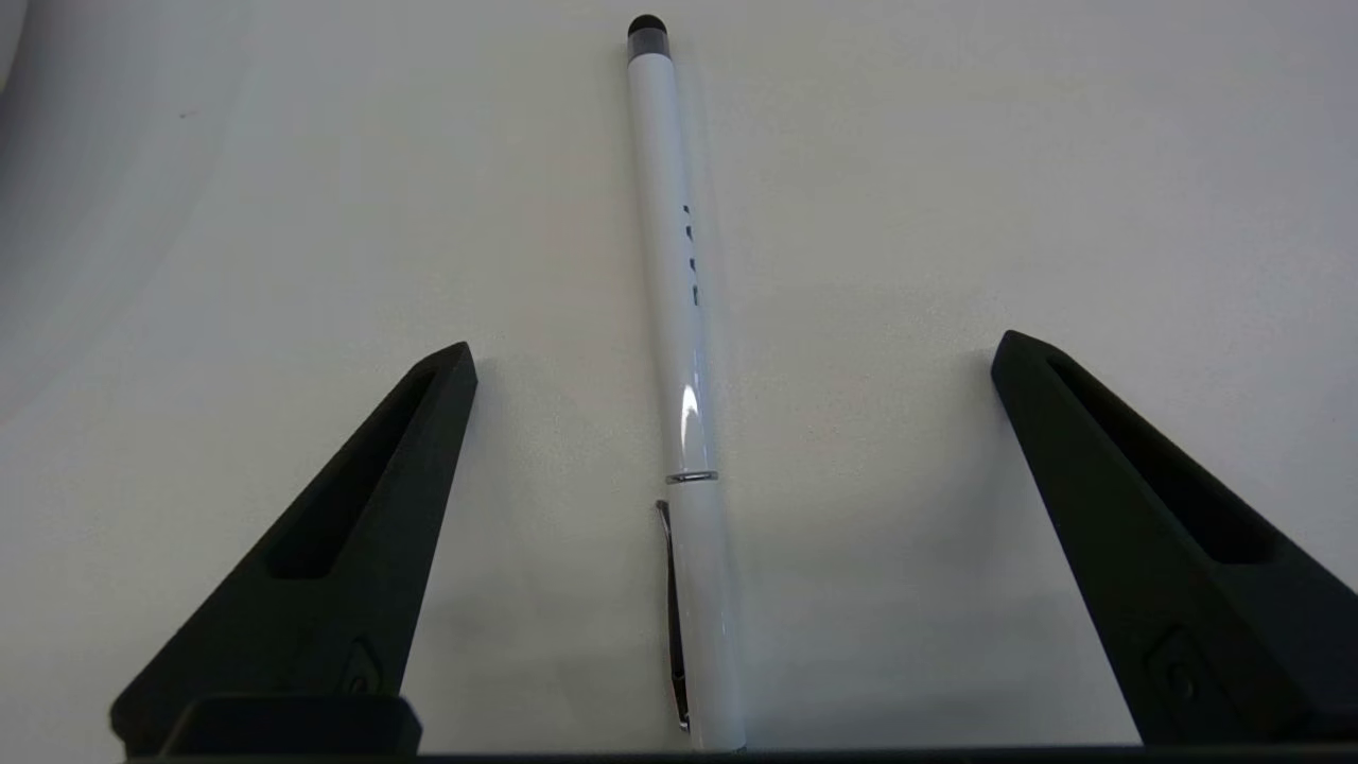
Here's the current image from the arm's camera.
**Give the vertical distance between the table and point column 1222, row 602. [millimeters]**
It's 56 mm up.

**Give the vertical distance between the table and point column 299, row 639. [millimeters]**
Its height is 60 mm.

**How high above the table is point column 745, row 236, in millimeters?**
It's 0 mm up.

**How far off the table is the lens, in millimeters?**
The camera is at 129 mm.

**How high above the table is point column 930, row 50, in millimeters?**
It's 0 mm up.

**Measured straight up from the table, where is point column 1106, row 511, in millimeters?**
Its height is 38 mm.

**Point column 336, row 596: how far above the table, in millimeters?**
Its height is 56 mm.

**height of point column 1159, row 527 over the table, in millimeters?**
Its height is 48 mm.

